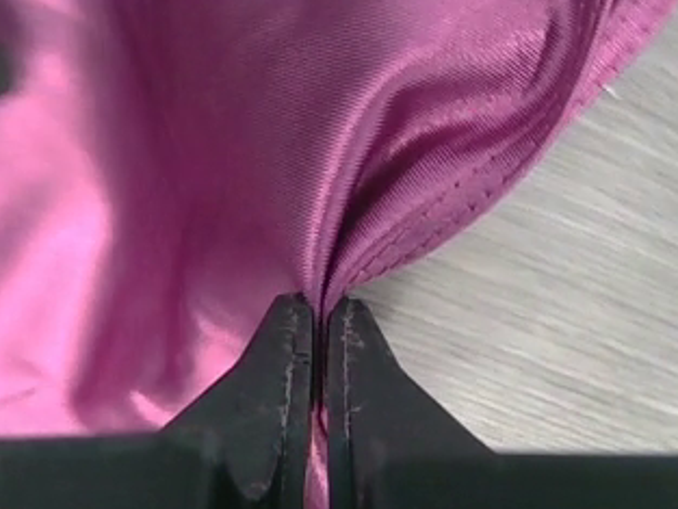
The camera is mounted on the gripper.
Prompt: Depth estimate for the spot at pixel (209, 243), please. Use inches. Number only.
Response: 10.4

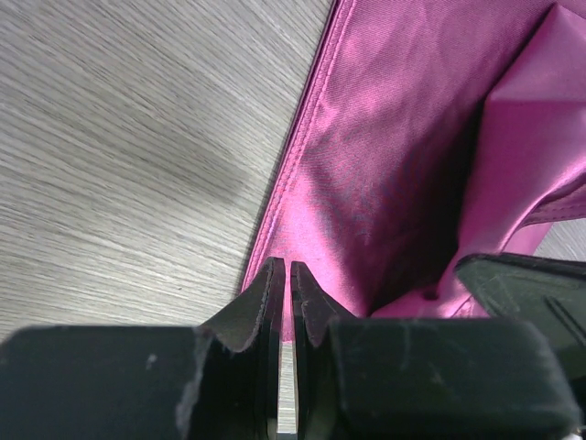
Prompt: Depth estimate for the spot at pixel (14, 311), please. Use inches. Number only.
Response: 6.0

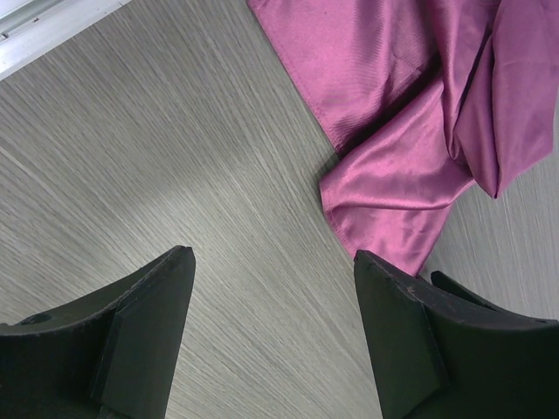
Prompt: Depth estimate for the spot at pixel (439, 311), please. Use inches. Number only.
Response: 3.0

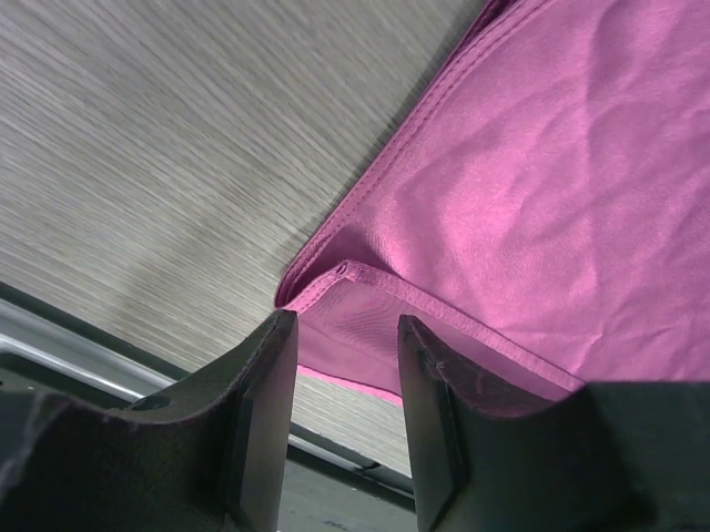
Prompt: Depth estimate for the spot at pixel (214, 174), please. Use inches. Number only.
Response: 6.6

